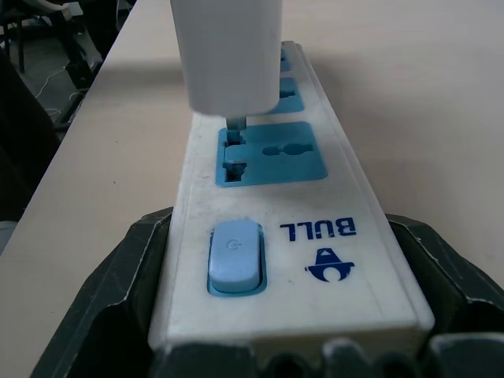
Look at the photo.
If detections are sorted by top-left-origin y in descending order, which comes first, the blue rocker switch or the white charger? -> the blue rocker switch
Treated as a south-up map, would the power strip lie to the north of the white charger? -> yes
